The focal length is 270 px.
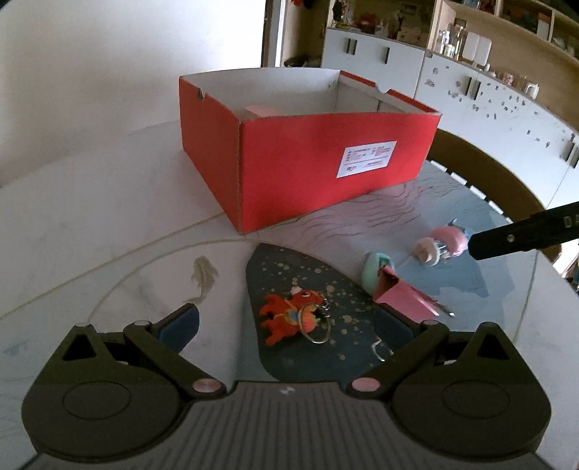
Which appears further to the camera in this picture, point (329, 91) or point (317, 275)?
point (329, 91)

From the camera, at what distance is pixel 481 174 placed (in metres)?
0.44

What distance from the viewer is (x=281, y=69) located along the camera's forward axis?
35.3 centimetres

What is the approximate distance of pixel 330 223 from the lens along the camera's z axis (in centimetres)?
26.9

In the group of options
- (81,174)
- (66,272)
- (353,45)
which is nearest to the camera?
(66,272)

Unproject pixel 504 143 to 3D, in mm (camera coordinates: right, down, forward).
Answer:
(1409, -626, 1245)

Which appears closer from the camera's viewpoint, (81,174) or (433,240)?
(433,240)

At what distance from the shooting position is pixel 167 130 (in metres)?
0.41

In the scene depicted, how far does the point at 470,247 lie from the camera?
0.538 feet

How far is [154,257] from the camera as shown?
0.713ft

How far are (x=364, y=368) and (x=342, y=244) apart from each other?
0.391 ft

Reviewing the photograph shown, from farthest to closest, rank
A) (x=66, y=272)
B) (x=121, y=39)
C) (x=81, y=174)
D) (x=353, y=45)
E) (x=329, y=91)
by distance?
1. (x=353, y=45)
2. (x=121, y=39)
3. (x=329, y=91)
4. (x=81, y=174)
5. (x=66, y=272)

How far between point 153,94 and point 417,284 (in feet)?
3.66

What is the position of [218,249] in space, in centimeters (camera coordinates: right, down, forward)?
(-6.0, 0.8, 23.2)

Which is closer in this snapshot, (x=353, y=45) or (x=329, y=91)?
(x=329, y=91)

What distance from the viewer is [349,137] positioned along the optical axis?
8.83 inches

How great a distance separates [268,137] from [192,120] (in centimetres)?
15.0

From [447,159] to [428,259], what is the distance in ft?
1.29

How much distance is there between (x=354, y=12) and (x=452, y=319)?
2794 millimetres

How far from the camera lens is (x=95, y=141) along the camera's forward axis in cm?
83.0

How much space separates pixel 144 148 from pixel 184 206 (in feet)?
0.58

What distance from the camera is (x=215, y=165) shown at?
24.6 centimetres

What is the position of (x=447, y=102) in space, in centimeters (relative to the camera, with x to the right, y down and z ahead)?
(111.1, -95.3, 144.5)
